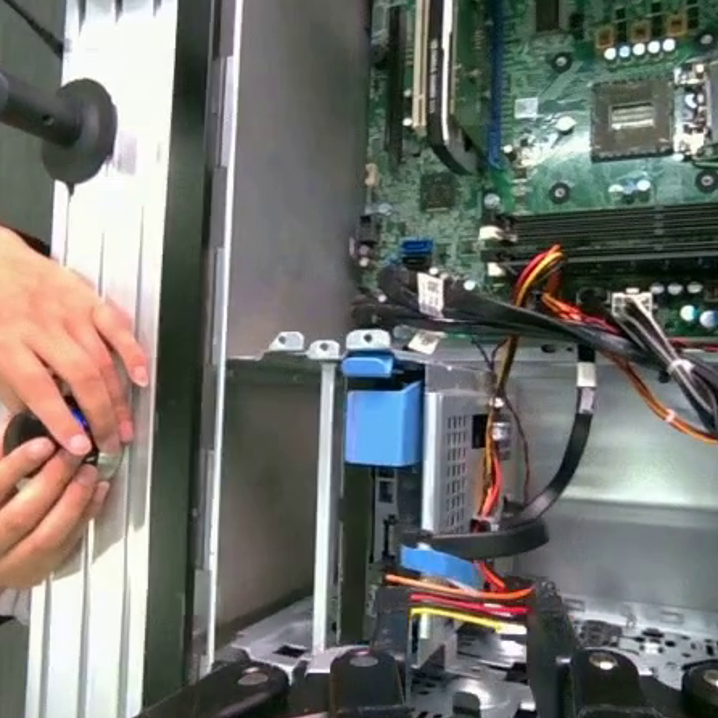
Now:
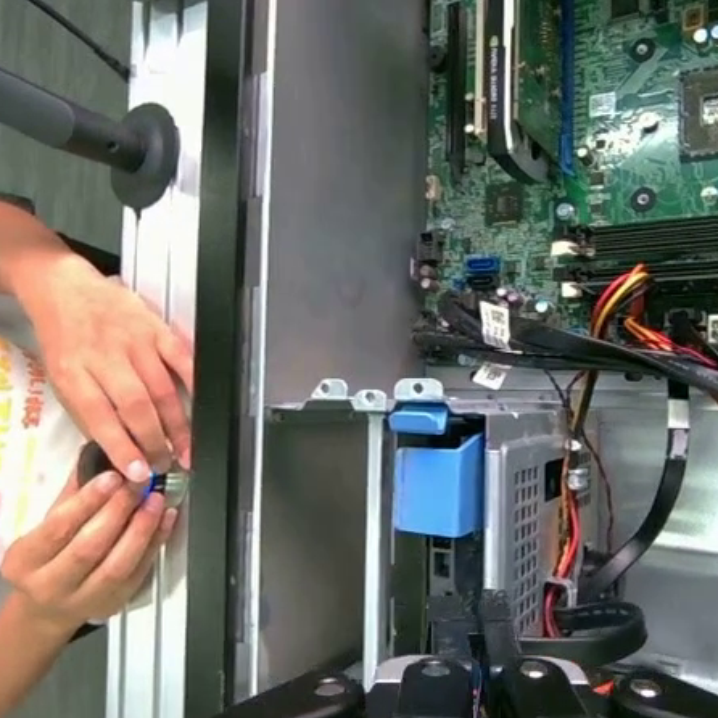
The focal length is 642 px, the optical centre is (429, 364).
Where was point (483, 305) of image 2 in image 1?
[421, 276]
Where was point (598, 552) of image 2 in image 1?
[516, 502]
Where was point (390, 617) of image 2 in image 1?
[339, 543]
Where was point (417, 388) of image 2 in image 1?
[367, 338]
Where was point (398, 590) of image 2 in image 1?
[346, 516]
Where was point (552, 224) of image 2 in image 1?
[480, 212]
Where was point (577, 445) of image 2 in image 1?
[499, 402]
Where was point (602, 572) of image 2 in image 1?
[521, 515]
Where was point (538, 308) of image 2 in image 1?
[466, 286]
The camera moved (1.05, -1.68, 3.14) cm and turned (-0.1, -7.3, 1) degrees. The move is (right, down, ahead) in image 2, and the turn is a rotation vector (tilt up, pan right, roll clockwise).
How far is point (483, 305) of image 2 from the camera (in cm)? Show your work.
In image 1: (421, 276)
Lens distortion: small
Corrected for the turn = (421, 276) rotated by (0.1, 7.3, -1) degrees = (502, 274)
Parallax in y = 274 - 305 = -31 px
Pixels from centre = 274 - 364 = -90 px
Depth = (focal length * move down - pixels from centre * move ahead) / parallax = (642 * (-1.68) - (-90) * 3.14) / (-31) = (-1078.56 - (-282.6)) / (-31) = -795.96 / (-31) = 25.7 cm
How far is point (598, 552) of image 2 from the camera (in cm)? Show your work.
In image 1: (516, 502)
Lens distortion: small
Corrected for the turn = (516, 502) rotated by (0.1, 7.3, -1) degrees = (604, 502)
Parallax in y = 502 - 552 = -50 px
Pixels from centre = 502 - 364 = 138 px
Depth = (focal length * move down - pixels from centre * move ahead) / parallax = (642 * (-1.68) - 138 * 3.14) / (-50) = (-1078.56 - 433.32) / (-50) = -1511.88 / (-50) = 30.2 cm
